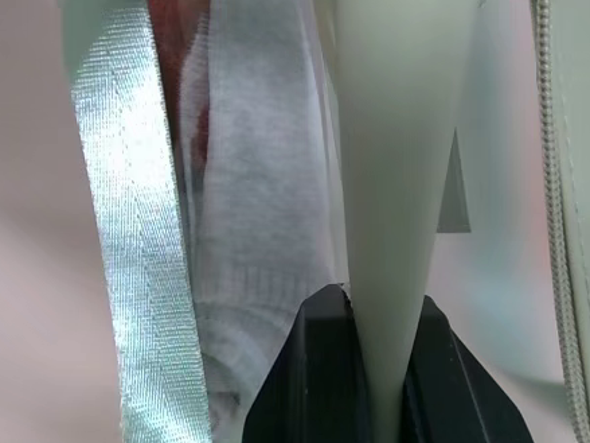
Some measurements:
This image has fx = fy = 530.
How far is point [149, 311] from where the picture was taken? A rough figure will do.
10 cm

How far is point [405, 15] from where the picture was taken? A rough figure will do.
6 cm

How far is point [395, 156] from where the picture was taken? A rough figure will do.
6 cm

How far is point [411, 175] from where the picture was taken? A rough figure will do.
6 cm

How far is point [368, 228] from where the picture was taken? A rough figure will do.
7 cm

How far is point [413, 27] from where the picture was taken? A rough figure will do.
6 cm

